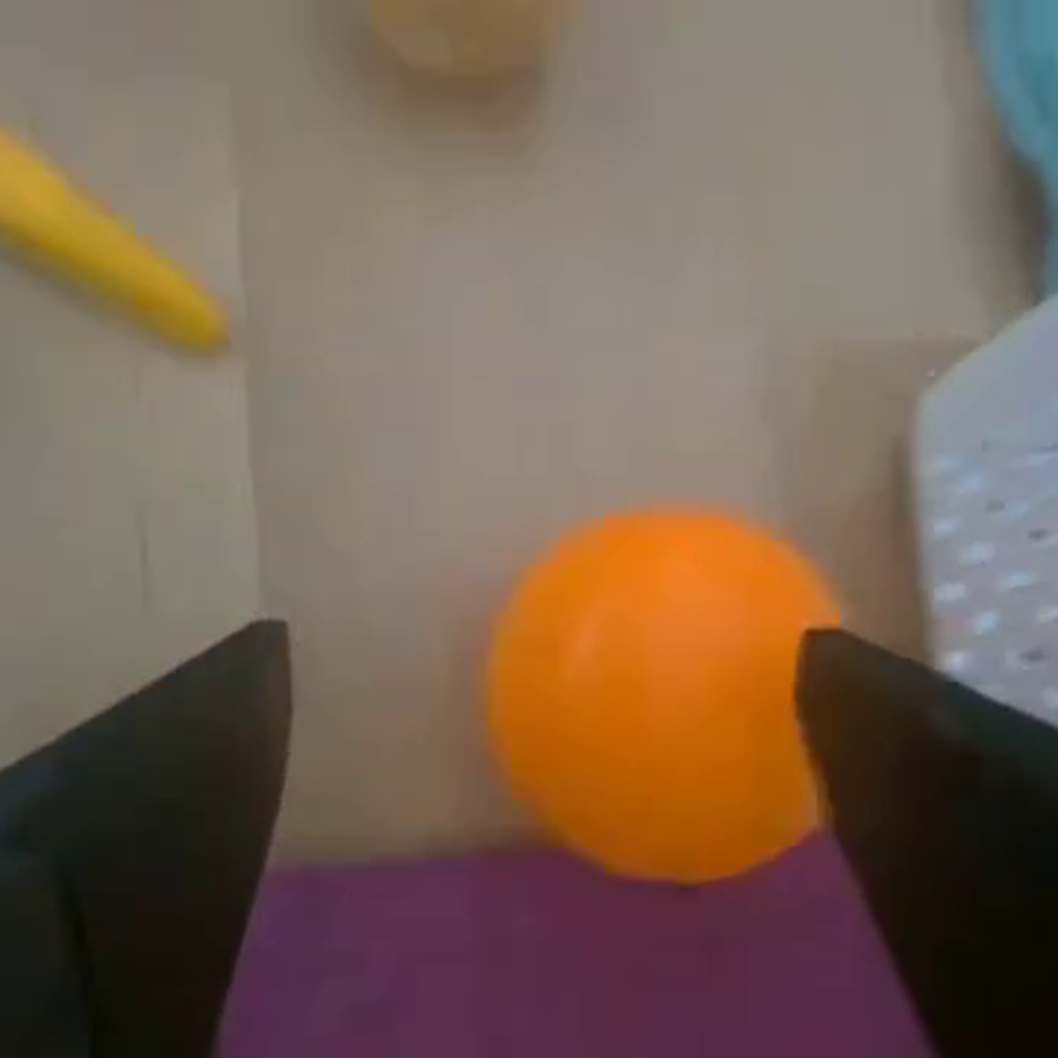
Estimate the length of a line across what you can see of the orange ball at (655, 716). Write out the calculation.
True span ≈ 5.0 cm
Edges: (637, 877), (679, 509)
Span in pixels = √((679 − 637)² + (877 − 509)²) = 370 px
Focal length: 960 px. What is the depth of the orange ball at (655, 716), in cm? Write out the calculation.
Distance from the camera = focal length × true span / span in pixels = 960 × 5.0 / 370 = 13.0 cm
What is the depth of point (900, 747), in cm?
8.5
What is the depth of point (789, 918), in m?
0.158
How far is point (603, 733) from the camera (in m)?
0.123
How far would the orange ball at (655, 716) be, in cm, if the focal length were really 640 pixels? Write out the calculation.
Distance from the camera = focal length × true span / span in pixels = 640 × 5.0 / 370 = 8.6 cm
